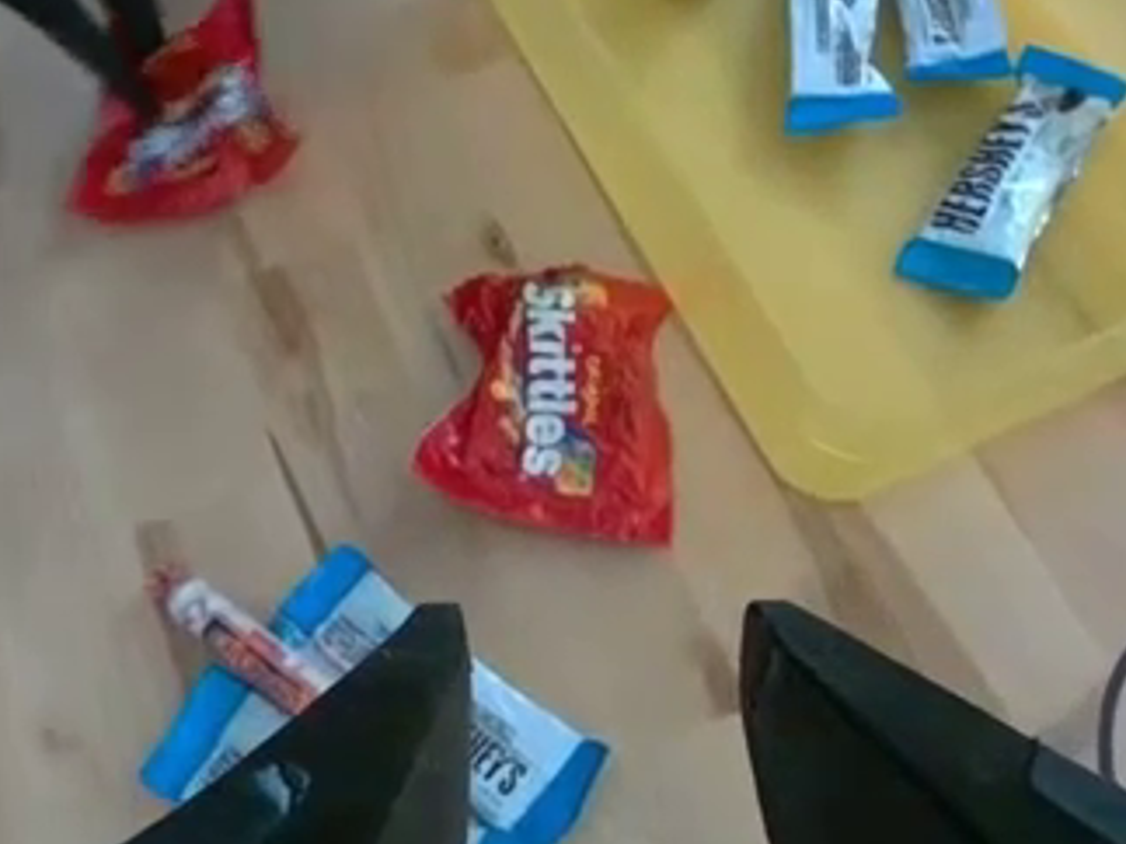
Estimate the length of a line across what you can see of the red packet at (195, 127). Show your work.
Actual span ~ 4.8 cm
Edges: (147, 81), (255, 185)
Span in the image = sqrt((255 - 147)**2 + (185 - 81)**2) = 150 px
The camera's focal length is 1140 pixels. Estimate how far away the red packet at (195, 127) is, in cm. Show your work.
Distance = focal length * actual span / span in the image = 1140 * 4.8 / 150 = 36.5 cm
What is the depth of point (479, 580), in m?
0.300
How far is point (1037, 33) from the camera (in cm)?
37.3
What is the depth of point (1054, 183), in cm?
33.4
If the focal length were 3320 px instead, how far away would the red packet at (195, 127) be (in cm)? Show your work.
Distance = focal length * actual span / span in the image = 3320 * 4.8 / 150 = 106.2 cm
